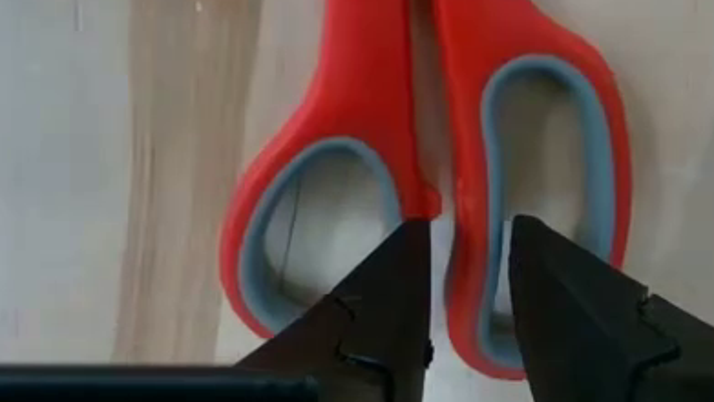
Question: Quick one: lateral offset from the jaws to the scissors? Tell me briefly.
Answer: Just about 0.002 metres right.

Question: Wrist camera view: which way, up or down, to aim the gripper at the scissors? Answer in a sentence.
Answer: I'd say up.

